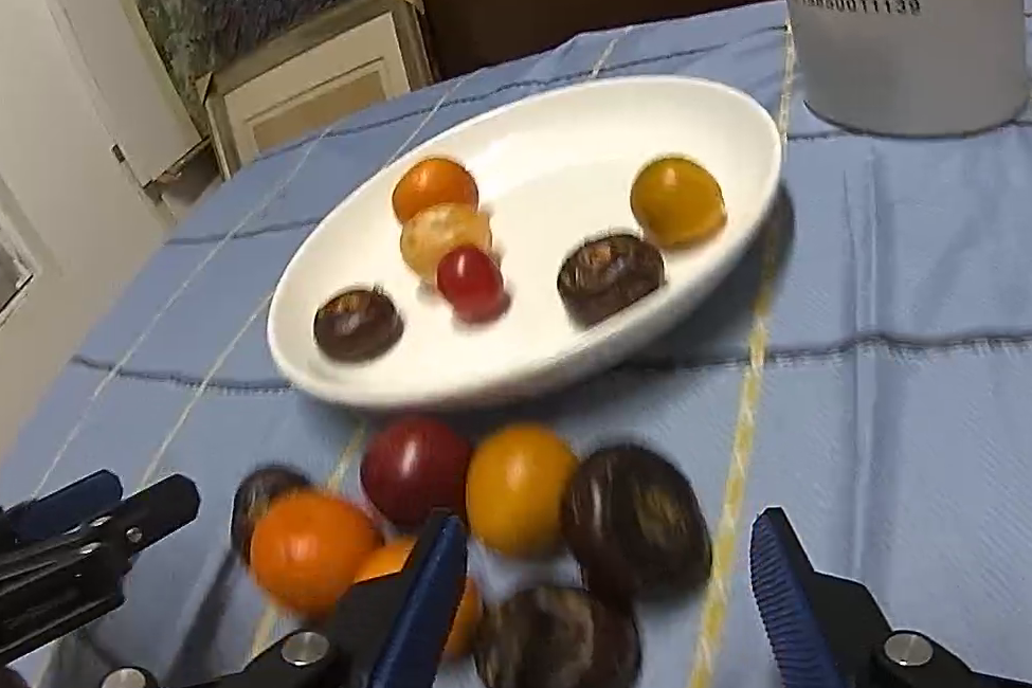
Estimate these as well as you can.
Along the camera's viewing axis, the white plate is 37.1 cm out.
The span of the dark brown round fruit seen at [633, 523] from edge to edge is 3.8 cm.
